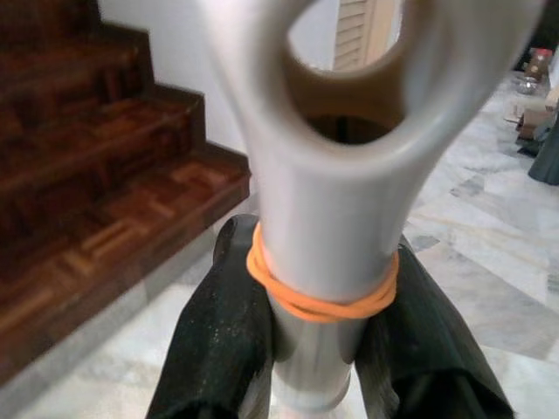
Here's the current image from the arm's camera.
I'd like to know the distance between the spot at column 346, row 348 and the pale broom handle at column 324, row 227.
a. 5 in
b. 3 in
c. 1 in
d. 2 in
c.
What is the distance between the camera and the spot at column 141, row 255?
a. 35 in
b. 56 in
c. 91 in
a.
distance camera the spot at column 163, row 278
a. 22 in
b. 38 in
b.
Looking at this photo, what's the depth of the spot at column 529, row 258?
a. 45 in
b. 26 in
a.
depth of the spot at column 346, row 348
a. 1 in
b. 3 in
b.
